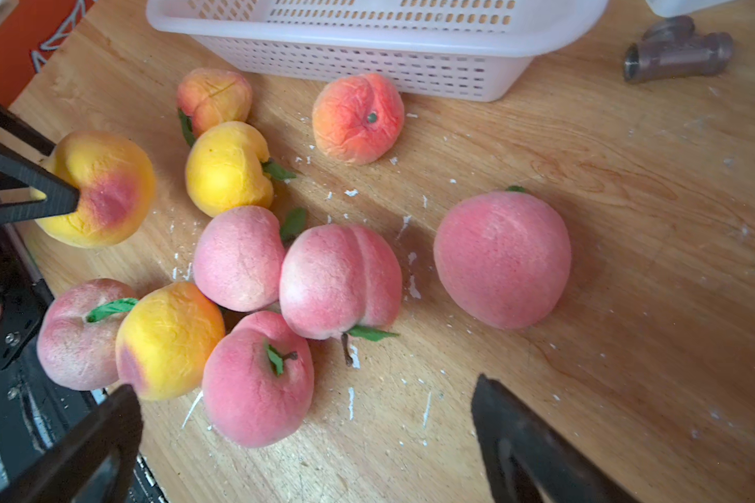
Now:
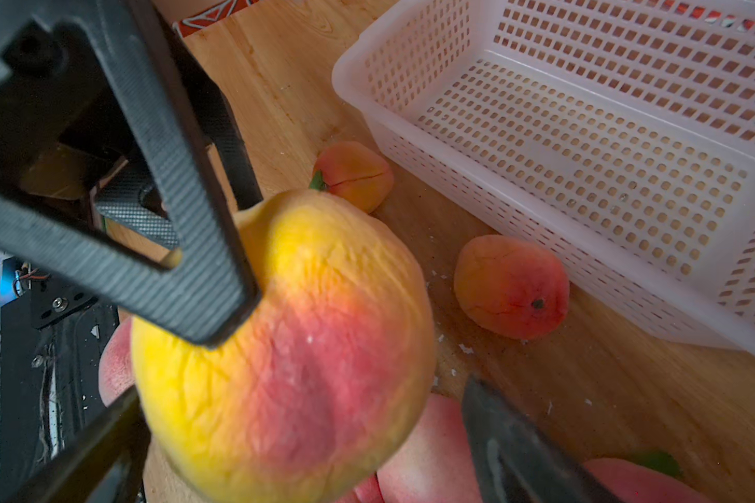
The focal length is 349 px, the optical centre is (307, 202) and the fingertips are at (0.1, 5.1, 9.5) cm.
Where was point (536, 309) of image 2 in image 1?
[373, 123]
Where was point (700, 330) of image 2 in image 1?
[510, 64]
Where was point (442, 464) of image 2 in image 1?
[307, 269]
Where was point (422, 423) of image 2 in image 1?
[292, 251]
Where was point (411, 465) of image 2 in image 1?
[289, 283]
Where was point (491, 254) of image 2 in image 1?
[323, 97]
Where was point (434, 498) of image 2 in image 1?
[308, 297]
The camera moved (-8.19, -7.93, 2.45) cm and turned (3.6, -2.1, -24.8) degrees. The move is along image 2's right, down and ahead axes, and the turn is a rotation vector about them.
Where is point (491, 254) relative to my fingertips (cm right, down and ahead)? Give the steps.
Same point in image 1: (323, 97)
Lens distortion: small
With the camera's turn undone = (323, 97) rotated by (-3.6, 2.1, 24.8) degrees = (373, 138)
Disparity in x = 373 − 491 = -118 px
Pixels from centre = 373 − 307 = 66 px
Depth = (focal length × move right − pixels from centre × move ahead) ÷ disparity = (349 × (-8.19) − 66 × 2.45) ÷ (-118) = (-2858.31 − 161.7) ÷ (-118) = -3020.01 ÷ (-118) = 25.6 cm
Right of the camera ≈ 13.5 cm
Down from the camera ≈ 3.6 cm
Offset = (right, down, depth) − fingertips = (13.5, 3.6, 25.6) − (0.1, 5.1, 9.5) = (13.4, -1.5, 16.1) cm
Between the fingers? no
